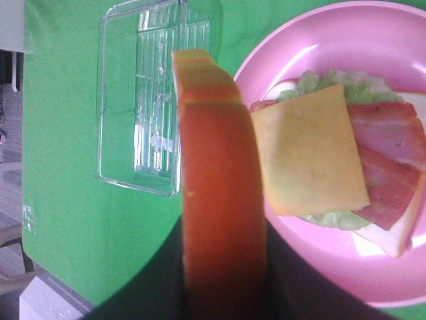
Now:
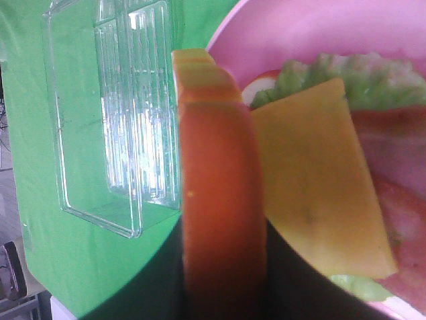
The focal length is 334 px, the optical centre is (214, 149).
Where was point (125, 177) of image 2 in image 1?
[152, 158]
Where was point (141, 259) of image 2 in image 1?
[157, 227]
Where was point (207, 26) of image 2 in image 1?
[241, 44]
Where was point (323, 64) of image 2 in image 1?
[330, 75]
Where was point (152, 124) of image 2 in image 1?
hidden
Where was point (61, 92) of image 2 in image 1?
[105, 83]
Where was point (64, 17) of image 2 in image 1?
[115, 23]
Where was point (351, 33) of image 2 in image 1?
[348, 59]
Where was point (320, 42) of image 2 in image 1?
[326, 62]
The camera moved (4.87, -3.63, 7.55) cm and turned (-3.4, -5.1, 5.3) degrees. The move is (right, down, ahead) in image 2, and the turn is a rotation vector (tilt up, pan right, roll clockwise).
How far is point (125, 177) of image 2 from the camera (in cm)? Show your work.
Match in image 1: (152, 158)
Lens distortion: small
With the camera's turn undone = (152, 158) rotated by (3.4, 5.1, -5.3) degrees = (182, 142)
Disparity in x = 182 − 125 = 57 px
Pixels from centre = 182 − 214 = -32 px
Depth = (focal length × move right − pixels from centre × move ahead) ÷ disparity = (334 × 4.87 − (-32) × 7.55) ÷ 57 = (1626.58 − (-241.6)) ÷ 57 = 1868.18 ÷ 57 = 32.8 cm
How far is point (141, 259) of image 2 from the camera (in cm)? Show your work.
Match in image 1: (157, 227)
Lens distortion: small
With the camera's turn undone = (157, 227) rotated by (3.4, 5.1, -5.3) degrees = (194, 209)
Disparity in x = 194 − 141 = 53 px
Pixels from centre = 194 − 214 = -20 px
Depth = (focal length × move right − pixels from centre × move ahead) ÷ disparity = (334 × 4.87 − (-20) × 7.55) ÷ 53 = (1626.58 − (-151)) ÷ 53 = 1777.58 ÷ 53 = 33.5 cm
